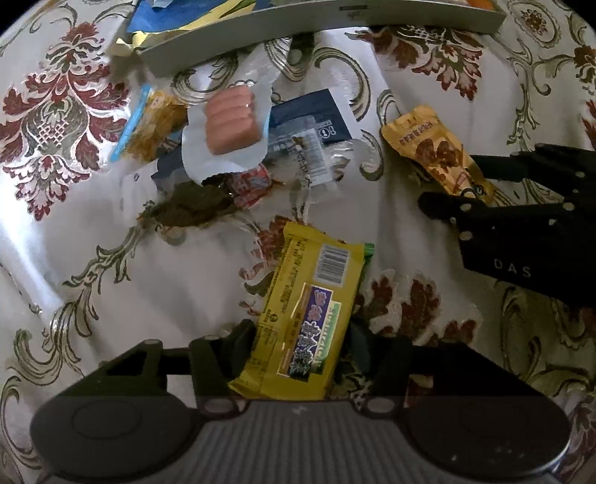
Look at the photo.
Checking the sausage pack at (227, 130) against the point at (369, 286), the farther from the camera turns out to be the point at (369, 286).
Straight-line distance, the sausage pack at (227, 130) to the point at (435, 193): 14 cm.
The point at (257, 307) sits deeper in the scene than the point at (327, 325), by 2 cm.
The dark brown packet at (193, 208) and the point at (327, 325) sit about 10 cm from each other.
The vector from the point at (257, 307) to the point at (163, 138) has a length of 15 cm.
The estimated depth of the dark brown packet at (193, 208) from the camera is 16 cm.
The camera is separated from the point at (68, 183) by 16 cm.
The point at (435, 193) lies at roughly 17 cm from the camera.
